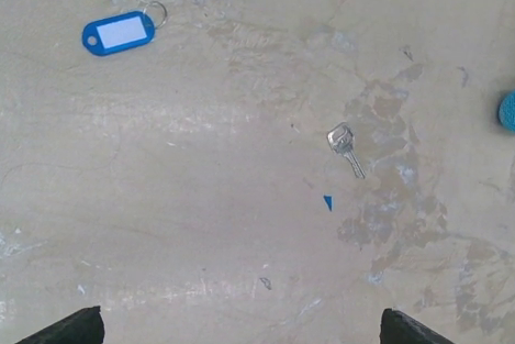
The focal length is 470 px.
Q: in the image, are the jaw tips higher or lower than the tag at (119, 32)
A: In the image, the jaw tips appear lower than the tag at (119, 32).
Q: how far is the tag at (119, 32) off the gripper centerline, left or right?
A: It's 91 mm left.
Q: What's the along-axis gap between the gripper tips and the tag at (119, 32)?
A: Roughly 236 mm.
